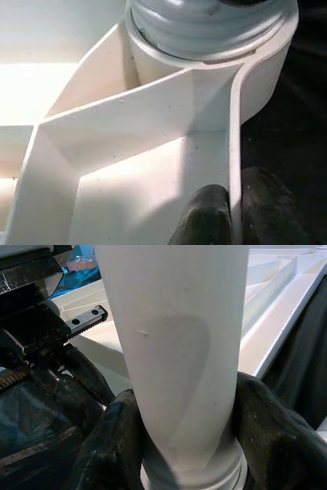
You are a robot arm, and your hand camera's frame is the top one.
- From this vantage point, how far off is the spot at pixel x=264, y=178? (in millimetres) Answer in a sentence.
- From the viewpoint of this photo, the spot at pixel x=264, y=178 is 80 millimeters away.
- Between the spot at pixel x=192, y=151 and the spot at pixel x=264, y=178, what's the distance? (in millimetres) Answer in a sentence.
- The segment joining the spot at pixel x=192, y=151 and the spot at pixel x=264, y=178 has a length of 66 millimeters.
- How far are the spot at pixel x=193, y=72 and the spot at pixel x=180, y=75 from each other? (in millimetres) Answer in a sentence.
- The distance of the spot at pixel x=193, y=72 from the spot at pixel x=180, y=75 is about 5 millimeters.
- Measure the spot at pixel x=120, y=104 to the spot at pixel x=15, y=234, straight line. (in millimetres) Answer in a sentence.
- Measured in 3D, the distance from the spot at pixel x=120, y=104 to the spot at pixel x=15, y=234 is 52 millimeters.
